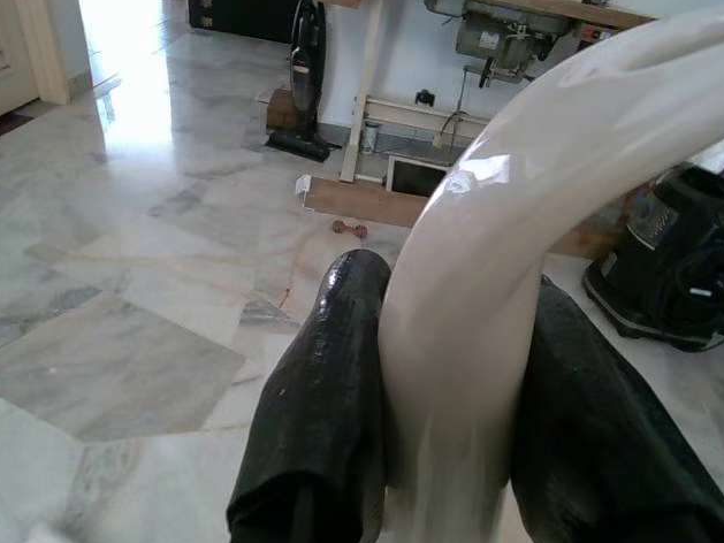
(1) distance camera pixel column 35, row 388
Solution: Roughly 837 millimeters.
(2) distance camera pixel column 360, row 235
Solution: Roughly 1389 millimeters.
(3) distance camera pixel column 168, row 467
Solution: Roughly 769 millimeters.
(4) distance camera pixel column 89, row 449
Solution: Roughly 772 millimeters.
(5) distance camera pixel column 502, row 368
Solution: Roughly 60 millimeters.
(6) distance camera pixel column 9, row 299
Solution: Roughly 977 millimeters.
